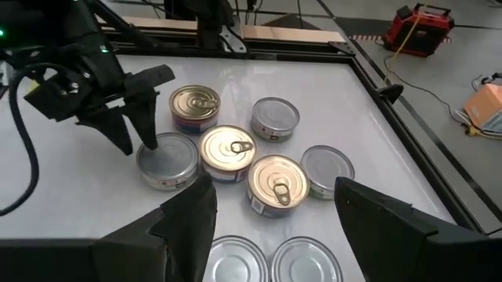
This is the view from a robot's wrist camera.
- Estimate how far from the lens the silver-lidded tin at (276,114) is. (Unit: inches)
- About 17.7 inches
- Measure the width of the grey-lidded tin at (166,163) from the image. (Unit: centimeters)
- About 8.2 centimeters
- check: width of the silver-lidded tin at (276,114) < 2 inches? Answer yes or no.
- No
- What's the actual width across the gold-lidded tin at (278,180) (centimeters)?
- About 8.4 centimeters
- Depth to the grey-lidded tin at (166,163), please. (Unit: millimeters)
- About 351 millimeters
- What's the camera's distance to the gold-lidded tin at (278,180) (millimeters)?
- About 352 millimeters
